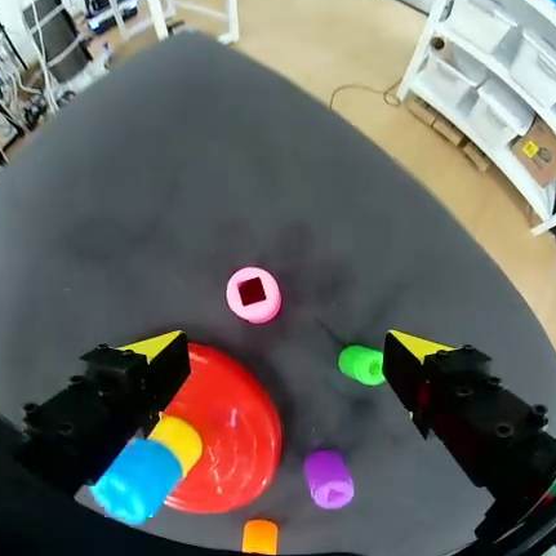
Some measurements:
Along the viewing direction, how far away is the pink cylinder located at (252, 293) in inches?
7.1
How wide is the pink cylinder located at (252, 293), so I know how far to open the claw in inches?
1.4
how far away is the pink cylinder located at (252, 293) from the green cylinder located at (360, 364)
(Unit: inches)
3.5
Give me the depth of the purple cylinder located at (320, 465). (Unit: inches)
6.5
